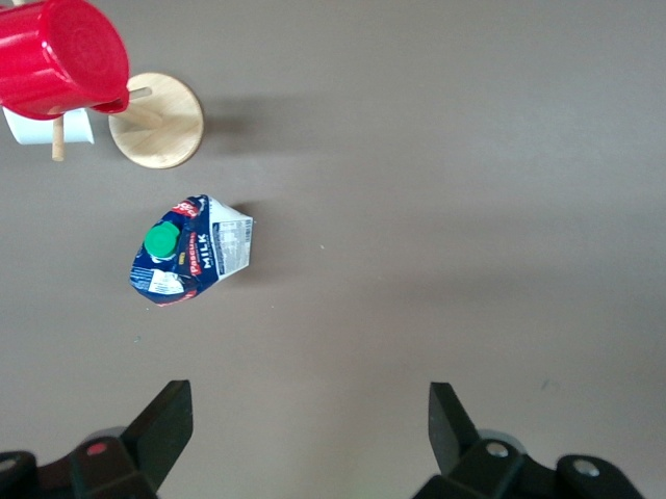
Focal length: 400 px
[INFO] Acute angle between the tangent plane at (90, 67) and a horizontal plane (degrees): 70°
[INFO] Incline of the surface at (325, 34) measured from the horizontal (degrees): 0°
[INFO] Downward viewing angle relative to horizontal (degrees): 81°
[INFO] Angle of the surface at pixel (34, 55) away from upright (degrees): 62°
